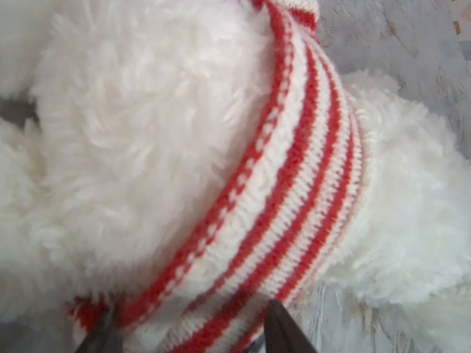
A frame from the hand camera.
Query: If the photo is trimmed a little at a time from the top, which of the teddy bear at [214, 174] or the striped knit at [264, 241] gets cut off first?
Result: the teddy bear
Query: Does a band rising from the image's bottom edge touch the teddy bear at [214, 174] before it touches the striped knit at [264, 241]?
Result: no
